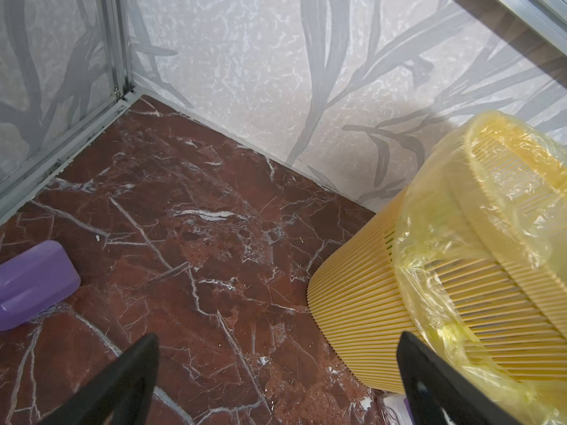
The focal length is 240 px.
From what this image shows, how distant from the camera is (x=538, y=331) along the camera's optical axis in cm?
16.4

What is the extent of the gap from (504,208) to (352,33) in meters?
0.337

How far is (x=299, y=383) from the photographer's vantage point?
0.341 metres

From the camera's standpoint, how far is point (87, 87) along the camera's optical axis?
43.9 cm

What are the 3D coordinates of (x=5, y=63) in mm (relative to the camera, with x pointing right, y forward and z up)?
(-361, 299, 180)

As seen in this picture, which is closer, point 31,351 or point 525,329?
point 525,329

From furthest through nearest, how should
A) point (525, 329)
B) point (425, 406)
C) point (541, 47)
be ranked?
point (541, 47)
point (525, 329)
point (425, 406)

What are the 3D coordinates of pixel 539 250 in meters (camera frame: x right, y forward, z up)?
(0.159, 0.152, -0.022)

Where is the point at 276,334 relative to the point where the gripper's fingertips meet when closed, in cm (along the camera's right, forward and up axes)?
(-0.8, 26.6, -12.2)

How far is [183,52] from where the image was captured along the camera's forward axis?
44.5 cm

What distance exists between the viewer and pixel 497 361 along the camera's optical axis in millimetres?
190

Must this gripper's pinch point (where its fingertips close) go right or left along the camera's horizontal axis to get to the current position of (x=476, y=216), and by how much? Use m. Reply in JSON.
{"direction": "right", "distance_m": 0.135}

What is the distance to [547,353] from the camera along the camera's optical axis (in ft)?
0.539

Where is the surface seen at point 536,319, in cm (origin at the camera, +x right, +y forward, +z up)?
(16.8, 16.2, -6.6)

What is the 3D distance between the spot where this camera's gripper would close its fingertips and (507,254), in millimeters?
164

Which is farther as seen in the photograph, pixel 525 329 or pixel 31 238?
pixel 31 238

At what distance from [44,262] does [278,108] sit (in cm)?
42.9

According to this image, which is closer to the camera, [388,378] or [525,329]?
[525,329]

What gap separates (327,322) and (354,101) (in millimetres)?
366

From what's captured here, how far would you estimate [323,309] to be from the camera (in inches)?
14.43

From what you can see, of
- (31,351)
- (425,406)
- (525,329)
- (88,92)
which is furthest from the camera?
(88,92)

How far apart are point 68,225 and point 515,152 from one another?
59.4 centimetres

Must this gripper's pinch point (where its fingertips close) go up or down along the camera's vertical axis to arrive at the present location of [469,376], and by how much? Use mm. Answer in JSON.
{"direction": "down", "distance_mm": 77}

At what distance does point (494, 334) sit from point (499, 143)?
0.776 ft

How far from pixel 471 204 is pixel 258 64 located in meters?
0.404

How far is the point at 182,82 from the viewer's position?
1.602 ft

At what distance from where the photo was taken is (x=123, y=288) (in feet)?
1.016
